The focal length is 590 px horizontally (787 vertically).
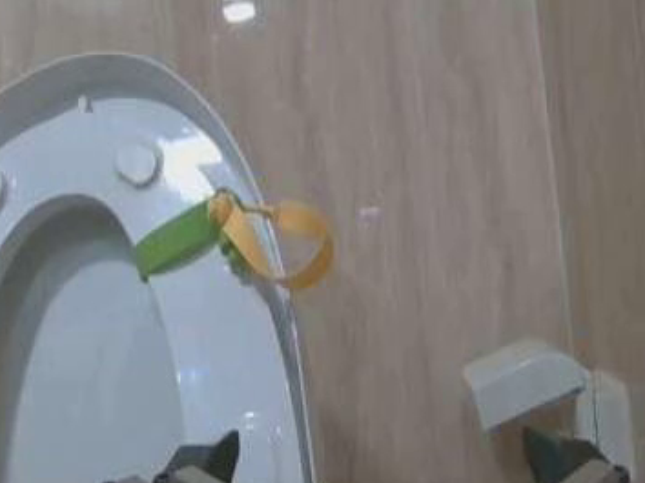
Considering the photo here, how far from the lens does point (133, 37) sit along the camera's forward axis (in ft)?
2.603

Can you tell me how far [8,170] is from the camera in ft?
1.605

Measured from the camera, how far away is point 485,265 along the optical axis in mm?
707

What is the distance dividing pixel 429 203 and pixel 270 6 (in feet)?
0.932

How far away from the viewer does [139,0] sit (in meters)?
0.792

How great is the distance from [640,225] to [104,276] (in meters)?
0.461

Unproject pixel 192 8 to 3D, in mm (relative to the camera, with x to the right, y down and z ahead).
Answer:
(-169, -229, 791)

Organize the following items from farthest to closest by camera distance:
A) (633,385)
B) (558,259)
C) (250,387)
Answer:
(558,259) → (633,385) → (250,387)

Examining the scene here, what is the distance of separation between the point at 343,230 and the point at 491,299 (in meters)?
0.191

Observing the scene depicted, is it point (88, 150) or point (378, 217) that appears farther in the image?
point (378, 217)

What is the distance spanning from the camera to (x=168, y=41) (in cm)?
79.7

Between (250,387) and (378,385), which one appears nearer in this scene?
(250,387)

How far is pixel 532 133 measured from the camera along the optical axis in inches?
28.30

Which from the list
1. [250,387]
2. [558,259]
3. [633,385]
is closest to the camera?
[250,387]

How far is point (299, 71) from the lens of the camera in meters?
0.765

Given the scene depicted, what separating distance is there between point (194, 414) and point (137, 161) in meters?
0.156

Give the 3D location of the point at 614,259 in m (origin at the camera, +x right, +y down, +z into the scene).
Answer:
(0.290, 0.013, 0.565)

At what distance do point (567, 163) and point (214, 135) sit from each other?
16.63 inches

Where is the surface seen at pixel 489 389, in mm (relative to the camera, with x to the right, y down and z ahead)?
(165, 109, 569)

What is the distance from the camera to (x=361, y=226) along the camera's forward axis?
730mm

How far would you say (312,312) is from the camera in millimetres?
728

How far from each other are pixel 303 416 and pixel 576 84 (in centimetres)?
44.0
